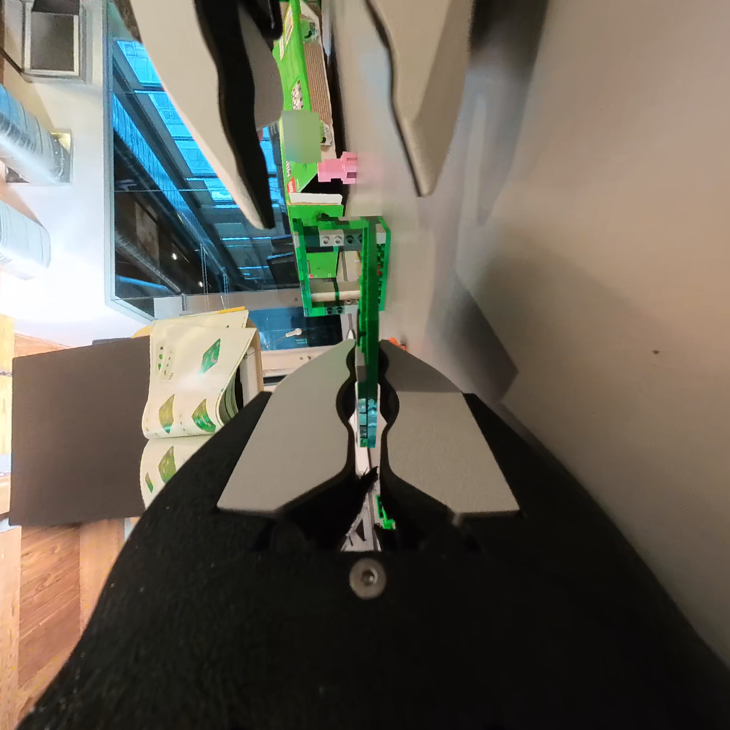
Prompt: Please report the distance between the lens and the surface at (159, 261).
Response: 423.8 cm

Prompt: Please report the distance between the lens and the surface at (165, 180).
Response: 425.7 cm

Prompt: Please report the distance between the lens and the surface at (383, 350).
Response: 11.6 cm

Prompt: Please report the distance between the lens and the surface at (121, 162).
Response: 348.0 cm

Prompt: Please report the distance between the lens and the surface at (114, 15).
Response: 300.3 cm

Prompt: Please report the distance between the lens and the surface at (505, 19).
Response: 8.0 cm

